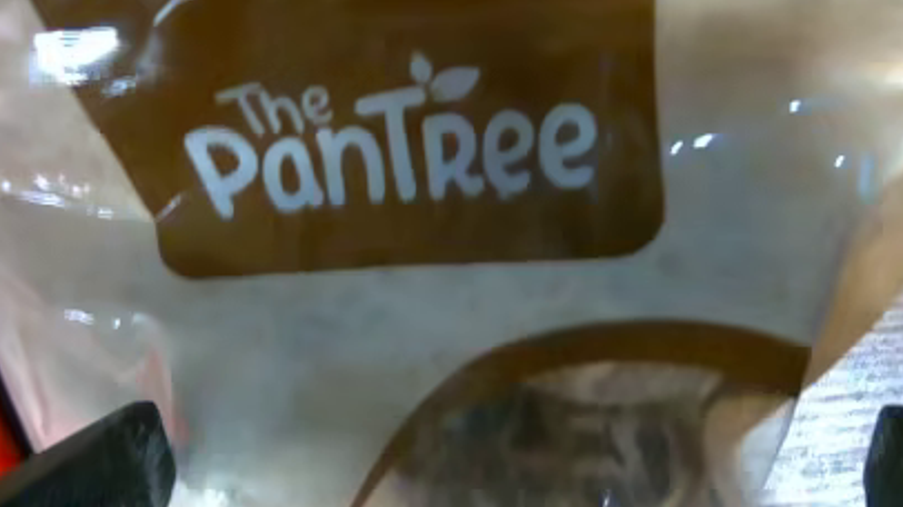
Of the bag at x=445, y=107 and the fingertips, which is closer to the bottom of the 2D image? the fingertips
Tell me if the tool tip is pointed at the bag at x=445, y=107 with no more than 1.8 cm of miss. no
